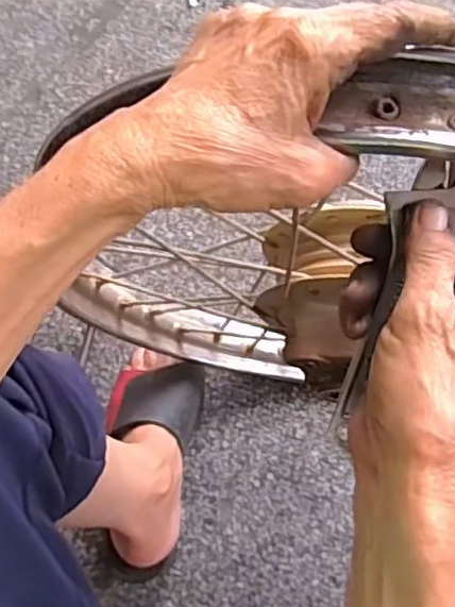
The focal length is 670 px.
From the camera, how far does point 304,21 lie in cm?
24.5

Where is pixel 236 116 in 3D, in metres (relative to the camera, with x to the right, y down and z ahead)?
(0.004, -0.069, 0.245)

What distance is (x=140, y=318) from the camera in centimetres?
62.5

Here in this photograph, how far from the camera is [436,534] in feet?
0.796

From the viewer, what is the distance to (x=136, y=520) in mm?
574

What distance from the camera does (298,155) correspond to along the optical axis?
253 mm

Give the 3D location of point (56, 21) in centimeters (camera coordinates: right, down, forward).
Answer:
(-21.2, -36.0, 87.1)

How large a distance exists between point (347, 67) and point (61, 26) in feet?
2.365

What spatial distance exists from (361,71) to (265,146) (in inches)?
2.96

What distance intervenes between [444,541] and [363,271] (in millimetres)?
116

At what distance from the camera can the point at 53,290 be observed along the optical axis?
267mm

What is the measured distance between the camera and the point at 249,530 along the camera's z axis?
2.276 ft

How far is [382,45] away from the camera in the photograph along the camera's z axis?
0.822ft

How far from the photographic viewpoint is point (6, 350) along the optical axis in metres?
0.269

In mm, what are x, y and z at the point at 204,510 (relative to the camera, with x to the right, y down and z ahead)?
(-18, 205, 705)
